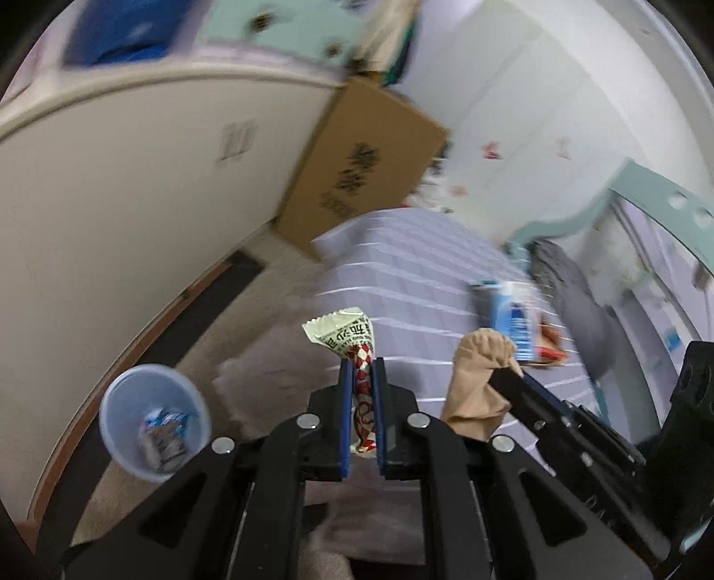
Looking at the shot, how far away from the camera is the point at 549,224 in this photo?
150.5 cm

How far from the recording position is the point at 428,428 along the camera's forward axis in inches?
2.92

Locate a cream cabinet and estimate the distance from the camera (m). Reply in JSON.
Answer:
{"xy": [134, 200], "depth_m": 0.366}

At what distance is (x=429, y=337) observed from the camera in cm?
23.9

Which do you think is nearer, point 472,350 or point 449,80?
point 472,350

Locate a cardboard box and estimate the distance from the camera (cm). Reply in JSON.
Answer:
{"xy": [362, 164], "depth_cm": 99.5}

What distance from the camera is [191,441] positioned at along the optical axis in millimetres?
553

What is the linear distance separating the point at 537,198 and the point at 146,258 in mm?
2011

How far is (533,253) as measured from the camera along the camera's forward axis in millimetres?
1501

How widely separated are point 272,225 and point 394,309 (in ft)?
4.02

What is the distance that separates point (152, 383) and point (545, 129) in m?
2.15

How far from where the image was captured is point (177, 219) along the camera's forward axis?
21.61 inches

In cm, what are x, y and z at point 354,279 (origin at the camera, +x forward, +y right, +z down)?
(24.2, -0.4, -1.8)

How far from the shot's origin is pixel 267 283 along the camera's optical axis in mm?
1093

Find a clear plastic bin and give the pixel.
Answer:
[154, 401]

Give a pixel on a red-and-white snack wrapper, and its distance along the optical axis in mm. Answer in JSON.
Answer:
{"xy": [353, 338], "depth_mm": 132}

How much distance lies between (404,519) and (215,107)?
27.79 inches

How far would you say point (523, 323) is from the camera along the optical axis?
28.9cm

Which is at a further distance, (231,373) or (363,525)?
(231,373)

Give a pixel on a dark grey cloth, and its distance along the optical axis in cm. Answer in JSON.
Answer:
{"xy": [575, 294], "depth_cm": 118.0}

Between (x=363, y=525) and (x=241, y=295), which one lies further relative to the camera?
(x=241, y=295)

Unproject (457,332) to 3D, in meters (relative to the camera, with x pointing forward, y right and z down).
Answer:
(0.264, 0.099, 0.034)
